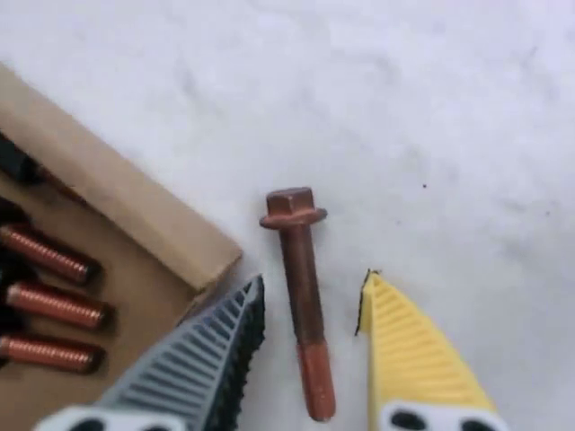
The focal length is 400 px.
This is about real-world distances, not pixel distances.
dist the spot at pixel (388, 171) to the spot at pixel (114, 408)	10.6 cm
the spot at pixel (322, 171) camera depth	14.2 cm
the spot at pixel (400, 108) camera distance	13.8 cm
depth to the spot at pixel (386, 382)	8.6 cm
